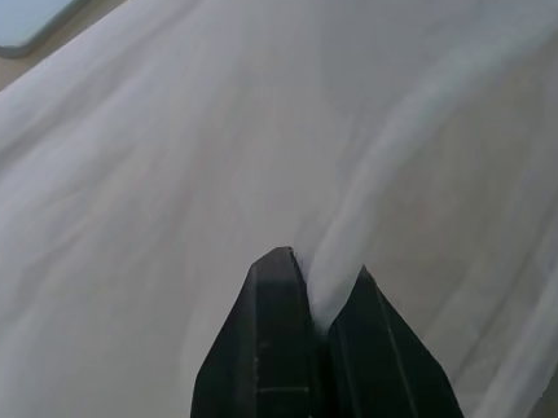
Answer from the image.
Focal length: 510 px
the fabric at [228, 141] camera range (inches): 9
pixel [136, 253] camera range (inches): 7
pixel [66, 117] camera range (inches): 9
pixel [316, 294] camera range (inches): 3
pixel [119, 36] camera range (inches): 11
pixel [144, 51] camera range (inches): 10
